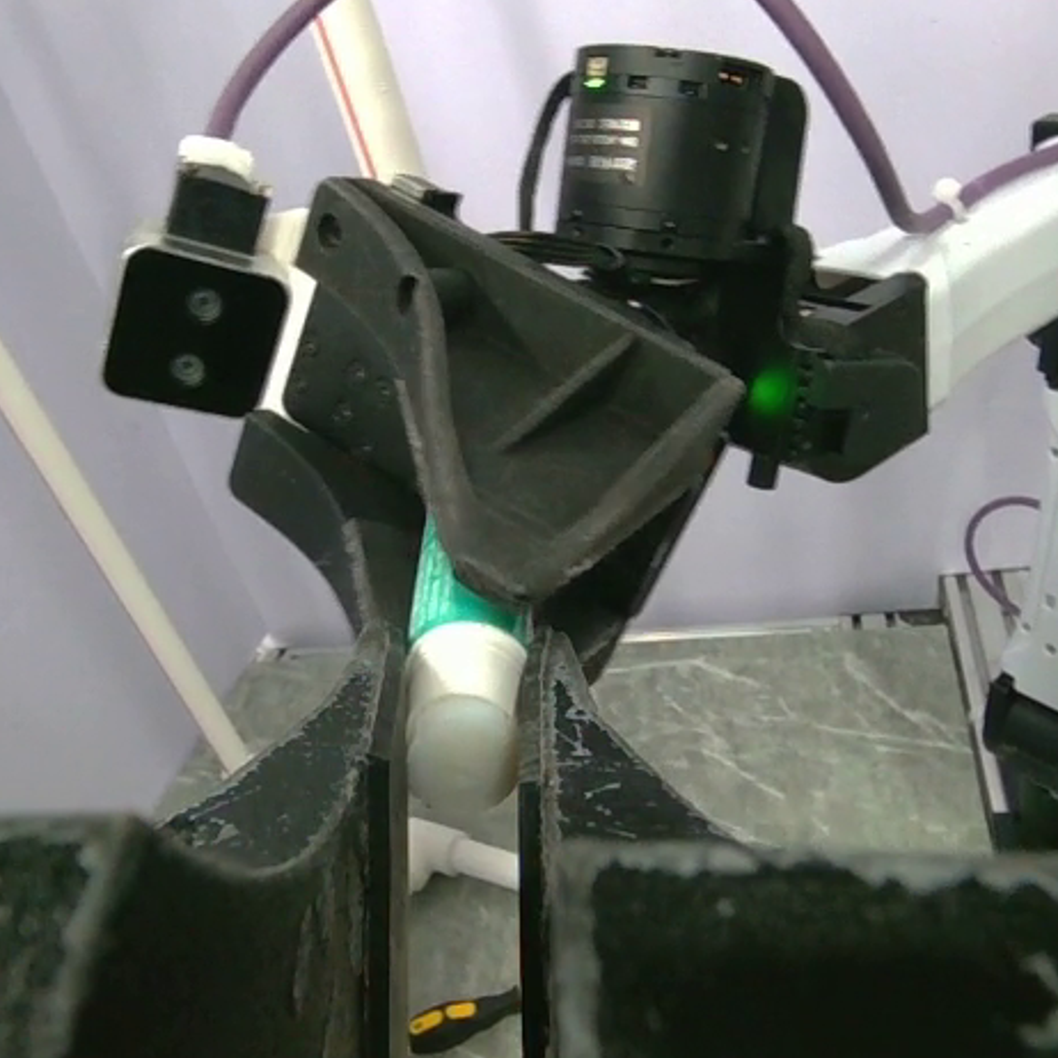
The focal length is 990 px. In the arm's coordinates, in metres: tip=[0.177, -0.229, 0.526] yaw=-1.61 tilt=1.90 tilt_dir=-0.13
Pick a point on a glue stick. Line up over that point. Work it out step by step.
Glue stick: pixel (466, 628)
Where the gripper would land: (481, 646)
Offset right in the image ≈ 0.000 m
Offset up in the image ≈ -0.008 m
Image right, in the arm's axes = (cos(yaw), sin(yaw)) = (cos(-1.61), sin(-1.61)) = (-0.039, -0.999)
Image up, in the arm's axes = (-sin(yaw), cos(yaw)) = (0.999, -0.039)
Move = offset right × image right + offset up × image up = 0.000 × (-0.039, -0.999) + (-0.008) × (0.999, -0.039) = (-0.008, 0.000) m
New position = tip + move = (0.177, -0.229) + (-0.008, 0.000) = (0.169, -0.229) m
Length of the move = √((-0.008)² + 0.000²) = 0.008 m
Lined up before the move (within 0.02 m)? 0.008 < 0.02, so yes
